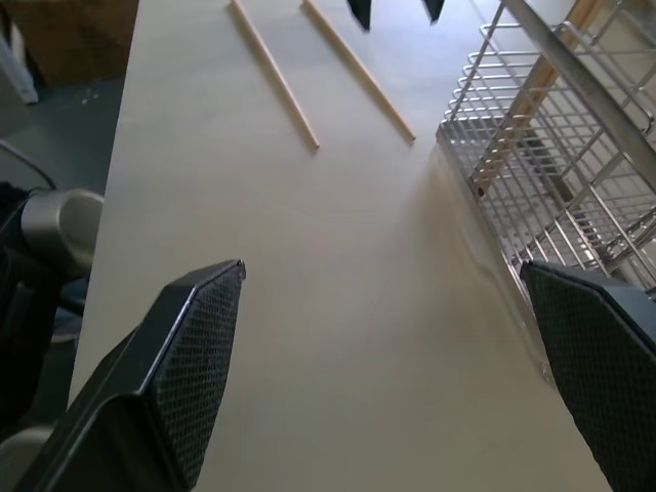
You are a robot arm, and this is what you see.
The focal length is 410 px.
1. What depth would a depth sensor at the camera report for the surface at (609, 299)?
approximately 0.071 meters
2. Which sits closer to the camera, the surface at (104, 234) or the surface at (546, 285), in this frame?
the surface at (546, 285)
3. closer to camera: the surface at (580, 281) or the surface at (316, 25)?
the surface at (580, 281)
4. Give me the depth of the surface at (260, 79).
approximately 0.377 meters
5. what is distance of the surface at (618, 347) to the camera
approximately 0.066 meters
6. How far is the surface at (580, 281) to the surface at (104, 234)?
approximately 0.281 meters
